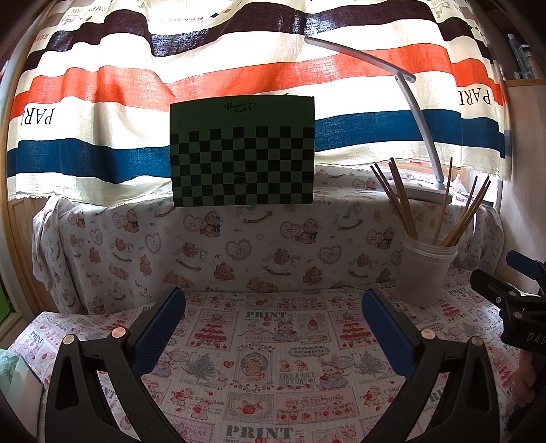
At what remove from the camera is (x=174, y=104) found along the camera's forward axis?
0.199 m

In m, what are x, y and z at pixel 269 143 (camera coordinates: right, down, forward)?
(-0.003, -0.095, 0.224)

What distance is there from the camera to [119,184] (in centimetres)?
27.7

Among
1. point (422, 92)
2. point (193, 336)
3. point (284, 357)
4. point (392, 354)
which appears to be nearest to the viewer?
point (392, 354)

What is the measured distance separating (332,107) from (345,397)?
0.439 m

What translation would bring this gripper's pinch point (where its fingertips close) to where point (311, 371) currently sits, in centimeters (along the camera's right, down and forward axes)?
(4.0, 10.9, 4.1)

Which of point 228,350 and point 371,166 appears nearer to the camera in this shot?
point 228,350

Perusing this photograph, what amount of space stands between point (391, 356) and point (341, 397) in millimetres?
126

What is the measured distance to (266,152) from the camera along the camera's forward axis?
227 millimetres

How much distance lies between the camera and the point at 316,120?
35.6 cm

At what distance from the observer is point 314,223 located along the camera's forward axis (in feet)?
0.921

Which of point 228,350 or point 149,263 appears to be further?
point 149,263

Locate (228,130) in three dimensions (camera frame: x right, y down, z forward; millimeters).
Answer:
(-48, -109, 215)

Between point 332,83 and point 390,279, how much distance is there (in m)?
0.385

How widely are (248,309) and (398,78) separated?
46.8 cm

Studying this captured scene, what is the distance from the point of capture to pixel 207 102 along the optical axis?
20.2 centimetres

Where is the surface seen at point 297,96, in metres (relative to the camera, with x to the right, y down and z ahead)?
(0.029, -0.150, 0.206)

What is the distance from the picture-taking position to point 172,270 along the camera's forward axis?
290 millimetres

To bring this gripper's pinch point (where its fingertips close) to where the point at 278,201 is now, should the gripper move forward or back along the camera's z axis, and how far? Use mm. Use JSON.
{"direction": "forward", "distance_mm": 119}

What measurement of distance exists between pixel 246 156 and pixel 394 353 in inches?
8.85

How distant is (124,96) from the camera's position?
0.216m

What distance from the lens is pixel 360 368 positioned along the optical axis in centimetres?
16.7

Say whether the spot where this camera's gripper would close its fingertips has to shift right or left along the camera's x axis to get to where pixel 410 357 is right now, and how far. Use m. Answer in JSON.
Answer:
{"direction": "right", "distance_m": 0.049}

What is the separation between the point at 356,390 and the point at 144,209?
343mm

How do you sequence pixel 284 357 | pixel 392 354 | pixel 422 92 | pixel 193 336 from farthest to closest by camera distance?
1. pixel 422 92
2. pixel 193 336
3. pixel 284 357
4. pixel 392 354

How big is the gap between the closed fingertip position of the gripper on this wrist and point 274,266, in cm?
16.9

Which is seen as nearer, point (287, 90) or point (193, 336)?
point (193, 336)
